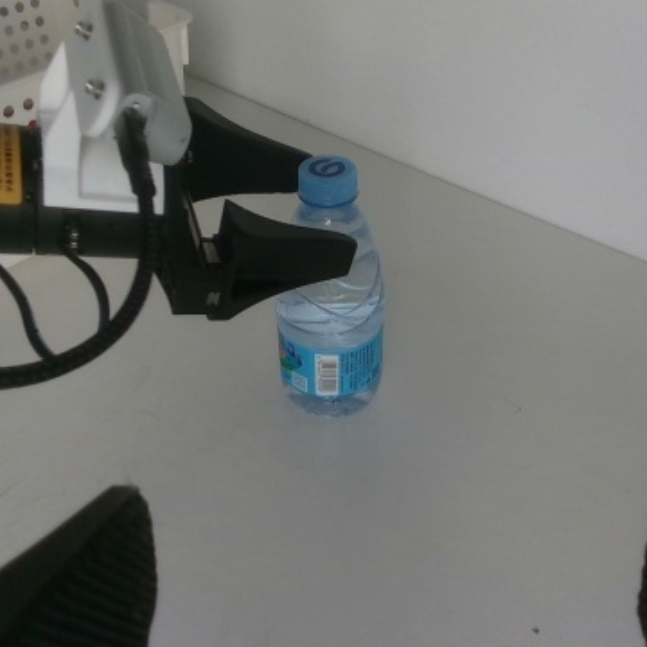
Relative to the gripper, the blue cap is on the left.
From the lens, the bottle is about 46 cm away.
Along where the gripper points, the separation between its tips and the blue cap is 33 cm.
